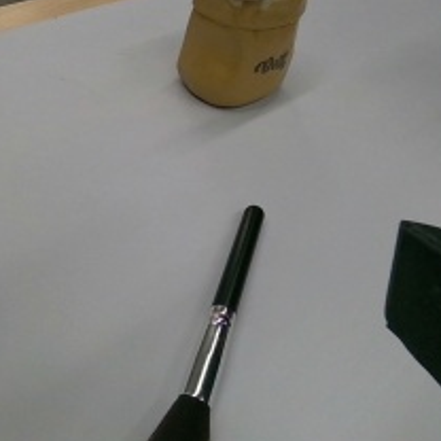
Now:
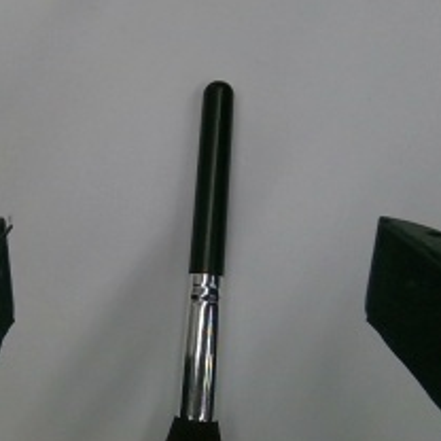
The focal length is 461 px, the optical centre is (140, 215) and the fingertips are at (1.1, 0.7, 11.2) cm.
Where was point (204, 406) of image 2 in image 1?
[202, 391]
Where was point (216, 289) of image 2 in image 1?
[229, 319]
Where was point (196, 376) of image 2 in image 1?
[201, 369]
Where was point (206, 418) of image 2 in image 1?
[202, 398]
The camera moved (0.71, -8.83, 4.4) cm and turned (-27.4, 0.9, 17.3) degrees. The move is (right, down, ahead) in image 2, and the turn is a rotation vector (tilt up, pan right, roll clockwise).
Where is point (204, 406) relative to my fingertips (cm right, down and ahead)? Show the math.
In image 1: (202, 391)
Lens distortion: small
Without the rotation = (202, 391) rotated by (27.4, -0.9, -17.3) degrees = (206, 142)
Disparity in y = 142 - 406 = -264 px
Pixels from centre = 142 - 215 = -73 px
Depth = (focal length * move down - pixels from centre * move ahead) / disparity = (461 * (-8.83) - (-73) * 4.4) / (-264) = (-4070.63 - (-321.2)) / (-264) = -3749.43 / (-264) = 14.2 cm
Right of the camera = (x - centre x) * depth / focal length = (204 - 140) * 14.2 / 461 = 2.0 cm
Down from the camera = (y - centre y) * depth / focal length = (406 - 215) * 14.2 / 461 = 5.9 cm
Offset = (right, down, depth) - fingertips = (2.0, 5.9, 14.2) - (1.1, 0.7, 11.2) = (0.9, 5.2, 3.0) cm
Between the fingers? no
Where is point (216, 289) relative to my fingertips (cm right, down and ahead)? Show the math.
In image 1: (229, 319)
Lens distortion: small
Without the rotation = (229, 319) rotated by (27.4, -0.9, -17.3) degrees = (217, 66)
Disparity in y = 66 - 289 = -223 px
Pixels from centre = 66 - 215 = -149 px
Depth = (focal length * move down - pixels from centre * move ahead) / disparity = (461 * (-8.83) - (-149) * 4.4) / (-223) = (-4070.63 - (-655.6)) / (-223) = -3415.03 / (-223) = 15.3 cm
Right of the camera = (x - centre x) * depth / focal length = (216 - 140) * 15.3 / 461 = 2.5 cm
Down from the camera = (y - centre y) * depth / focal length = (289 - 215) * 15.3 / 461 = 2.5 cm
Offset = (right, down, depth) - fingertips = (2.5, 2.5, 15.3) - (1.1, 0.7, 11.2) = (1.4, 1.8, 4.1) cm
Between the fingers? no
